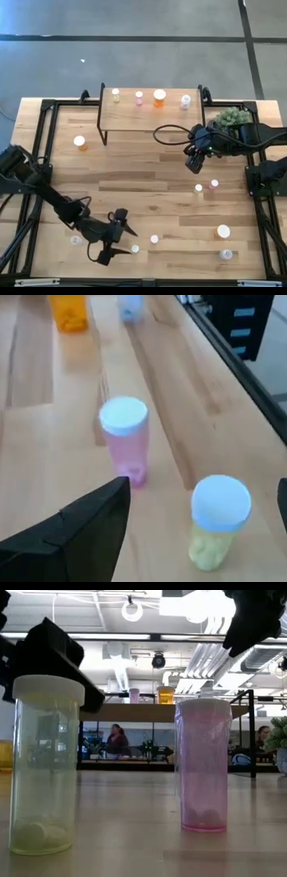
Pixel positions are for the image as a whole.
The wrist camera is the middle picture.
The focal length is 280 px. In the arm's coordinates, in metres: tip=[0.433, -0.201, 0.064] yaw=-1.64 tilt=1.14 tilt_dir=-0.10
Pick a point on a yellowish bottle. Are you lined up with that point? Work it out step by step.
Yellowish bottle: at (217, 523)
Where the gripper would land if lowered straight down: (206, 514)
Offset right in the image ≈ 0.004 m
Offset up in the image ≈ -0.004 m
Image right, in the arm's axes = (cos(yaw), sin(yaw)) = (cos(-1.64), sin(-1.64)) = (-0.069, -0.998)
Image up, in the arm's axes = (-sin(yaw), cos(yaw)) = (0.998, -0.069)
Move = offset right * image right + offset up * image up = 0.004 * (-0.069, -0.998) + (-0.004) * (0.998, -0.069) = (-0.004, -0.004) m
Target = tip + move = (0.433, -0.201) + (-0.004, -0.004) = (0.429, -0.205) m
Distance to move = sqrt((-0.004)^2 + (-0.004)^2) = 0.006 m
Lined up (within 0.02 m)? 0.006 < 0.02, so yes
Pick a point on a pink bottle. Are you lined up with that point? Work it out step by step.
Pink bottle: at (123, 440)
Where the gripper would land if lowered straight down: (206, 514)
Offset right in the image ≈ -0.044 m
Offset up in the image ≈ 0.050 m
Image right, in the arm's axes = (cos(yaw), sin(yaw)) = (cos(-1.64), sin(-1.64)) = (-0.069, -0.998)
Image up, in the arm's axes = (-sin(yaw), cos(yaw)) = (0.998, -0.069)
Move = offset right * image right + offset up * image up = -0.044 * (-0.069, -0.998) + 0.050 * (0.998, -0.069) = (0.053, 0.040) m
Target = tip + move = (0.433, -0.201) + (0.053, 0.040) = (0.486, -0.161) m
Distance to move = sqrt(0.053^2 + 0.040^2) = 0.066 m
Lined up (within 0.02 m)? 0.066 >= 0.02, so no
